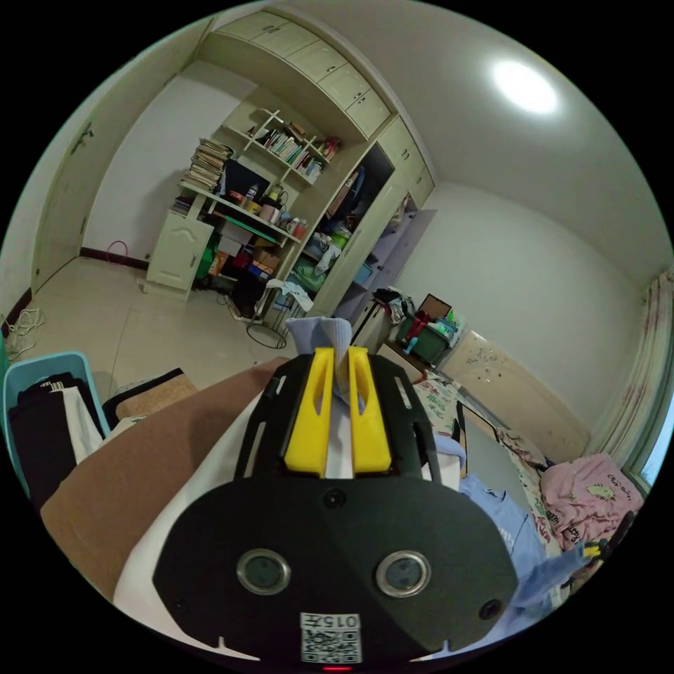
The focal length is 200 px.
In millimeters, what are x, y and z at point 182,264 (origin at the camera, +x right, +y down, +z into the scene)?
(-1312, -669, 1279)

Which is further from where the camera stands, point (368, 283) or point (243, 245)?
point (368, 283)

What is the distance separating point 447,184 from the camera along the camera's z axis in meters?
2.205

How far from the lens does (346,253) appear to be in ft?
7.100

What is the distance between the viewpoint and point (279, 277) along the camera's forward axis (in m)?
1.949

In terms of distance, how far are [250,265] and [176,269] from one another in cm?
72.3

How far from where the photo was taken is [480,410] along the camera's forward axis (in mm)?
1626

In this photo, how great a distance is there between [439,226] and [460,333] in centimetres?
155.8

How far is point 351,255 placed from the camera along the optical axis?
7.333 ft

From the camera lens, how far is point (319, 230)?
1.958m

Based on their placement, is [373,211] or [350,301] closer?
[373,211]

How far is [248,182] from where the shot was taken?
4.566ft

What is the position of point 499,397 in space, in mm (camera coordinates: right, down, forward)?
(1712, 571, 1655)

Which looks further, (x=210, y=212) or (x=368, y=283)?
(x=368, y=283)

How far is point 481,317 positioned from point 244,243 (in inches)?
108.41

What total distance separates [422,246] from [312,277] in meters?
1.603

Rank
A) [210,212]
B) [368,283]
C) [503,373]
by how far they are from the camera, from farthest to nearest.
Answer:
[368,283] → [503,373] → [210,212]

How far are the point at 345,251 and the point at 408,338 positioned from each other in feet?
3.974

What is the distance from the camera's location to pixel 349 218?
2061 millimetres

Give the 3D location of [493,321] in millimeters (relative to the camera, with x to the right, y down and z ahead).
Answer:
(1784, -262, 1862)

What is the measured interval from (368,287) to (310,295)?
104.5 centimetres

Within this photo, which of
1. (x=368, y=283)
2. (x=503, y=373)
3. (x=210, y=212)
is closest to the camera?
(x=210, y=212)

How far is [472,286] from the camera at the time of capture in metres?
2.035
